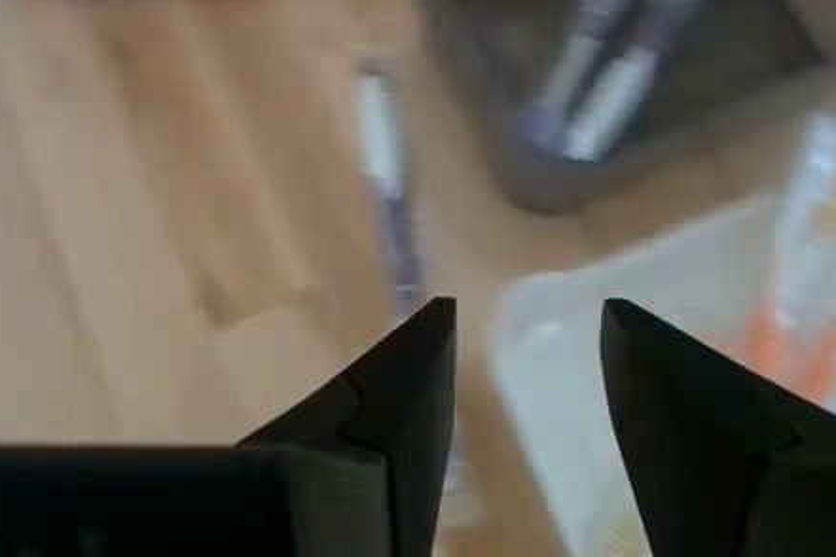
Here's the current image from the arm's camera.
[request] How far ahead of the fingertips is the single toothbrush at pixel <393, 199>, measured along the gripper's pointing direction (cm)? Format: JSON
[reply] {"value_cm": 15.2}
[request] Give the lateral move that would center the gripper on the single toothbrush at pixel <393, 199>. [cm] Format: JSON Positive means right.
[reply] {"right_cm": -4.4}
